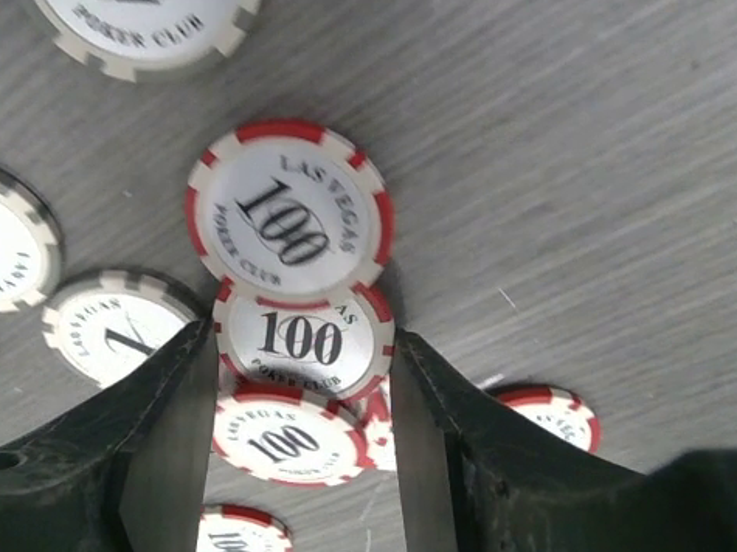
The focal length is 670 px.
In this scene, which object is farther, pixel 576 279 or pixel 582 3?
pixel 576 279

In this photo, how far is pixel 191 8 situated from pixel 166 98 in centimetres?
1.9

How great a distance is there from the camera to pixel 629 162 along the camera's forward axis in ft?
0.41

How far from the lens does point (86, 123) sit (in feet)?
0.39

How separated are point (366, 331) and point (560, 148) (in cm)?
5.2

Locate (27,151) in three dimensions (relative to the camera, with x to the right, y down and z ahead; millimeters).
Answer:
(-65, -24, 122)

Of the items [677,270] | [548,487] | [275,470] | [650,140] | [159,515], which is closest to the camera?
[548,487]

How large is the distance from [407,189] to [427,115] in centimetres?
1.6

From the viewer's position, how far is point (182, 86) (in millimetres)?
114

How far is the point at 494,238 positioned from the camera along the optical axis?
0.14m

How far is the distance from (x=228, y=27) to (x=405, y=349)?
0.07m

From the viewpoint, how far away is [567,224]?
0.14 meters

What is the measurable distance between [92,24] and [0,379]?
104mm

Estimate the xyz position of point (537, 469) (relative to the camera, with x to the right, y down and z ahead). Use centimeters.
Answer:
(1.8, 2.1, 7.3)

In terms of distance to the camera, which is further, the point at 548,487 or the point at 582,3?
the point at 582,3

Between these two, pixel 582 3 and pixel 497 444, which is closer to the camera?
pixel 497 444

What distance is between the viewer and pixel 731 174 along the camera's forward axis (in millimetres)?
128

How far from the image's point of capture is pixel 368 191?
122 millimetres

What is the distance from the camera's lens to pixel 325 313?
0.455ft

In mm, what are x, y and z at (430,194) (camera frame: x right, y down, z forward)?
(12, -16, 130)

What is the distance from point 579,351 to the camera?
6.29 inches

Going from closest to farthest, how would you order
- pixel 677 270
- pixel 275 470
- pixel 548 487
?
pixel 548 487, pixel 677 270, pixel 275 470
